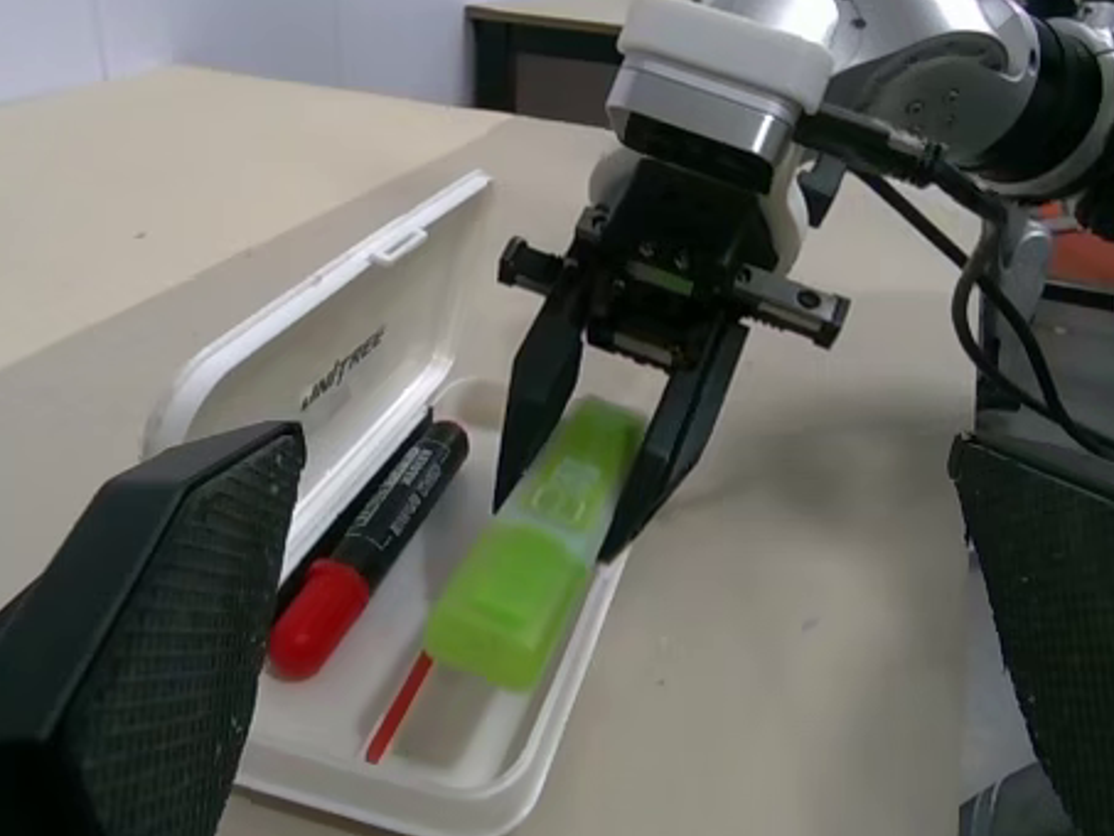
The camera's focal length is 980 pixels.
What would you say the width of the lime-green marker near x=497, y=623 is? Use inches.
approximately 1.1 inches

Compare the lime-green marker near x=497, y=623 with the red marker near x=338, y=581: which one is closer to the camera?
the lime-green marker

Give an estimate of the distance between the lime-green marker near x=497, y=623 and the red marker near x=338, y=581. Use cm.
approximately 7.1 centimetres

